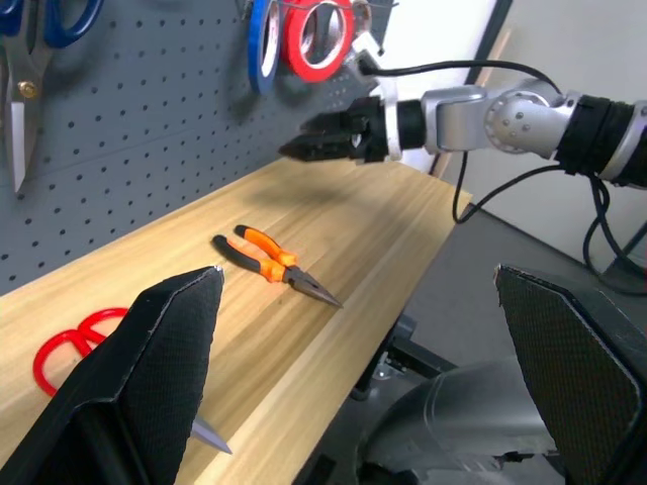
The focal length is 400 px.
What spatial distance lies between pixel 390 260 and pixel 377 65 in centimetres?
22.2

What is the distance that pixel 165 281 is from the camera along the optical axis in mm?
86

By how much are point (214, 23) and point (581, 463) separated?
440mm

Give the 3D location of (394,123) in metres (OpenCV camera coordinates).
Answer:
(0.068, -0.117, 0.381)

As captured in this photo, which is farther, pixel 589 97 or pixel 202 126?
pixel 202 126

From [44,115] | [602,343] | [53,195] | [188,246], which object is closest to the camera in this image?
[602,343]

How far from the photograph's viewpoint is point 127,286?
14.71 inches

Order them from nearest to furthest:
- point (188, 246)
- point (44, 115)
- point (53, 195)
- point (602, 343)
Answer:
point (602, 343) → point (44, 115) → point (53, 195) → point (188, 246)

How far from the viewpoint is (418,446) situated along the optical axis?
46.5 centimetres

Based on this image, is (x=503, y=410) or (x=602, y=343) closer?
(x=602, y=343)

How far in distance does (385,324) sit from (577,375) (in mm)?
341

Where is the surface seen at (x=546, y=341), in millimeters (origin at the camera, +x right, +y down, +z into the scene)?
(46, 20, 81)

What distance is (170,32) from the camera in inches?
13.93

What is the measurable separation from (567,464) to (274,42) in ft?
1.537

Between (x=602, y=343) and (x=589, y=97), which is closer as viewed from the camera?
(x=602, y=343)

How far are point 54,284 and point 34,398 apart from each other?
0.383 ft

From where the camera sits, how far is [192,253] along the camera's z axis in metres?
0.427

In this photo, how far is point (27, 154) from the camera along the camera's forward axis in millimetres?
269

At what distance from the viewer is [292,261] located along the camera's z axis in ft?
1.415

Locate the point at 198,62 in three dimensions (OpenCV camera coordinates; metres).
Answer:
(-0.126, -0.185, 0.398)

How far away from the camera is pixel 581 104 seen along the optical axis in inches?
12.60

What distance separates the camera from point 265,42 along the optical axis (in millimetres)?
438

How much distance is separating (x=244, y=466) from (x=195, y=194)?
329 millimetres
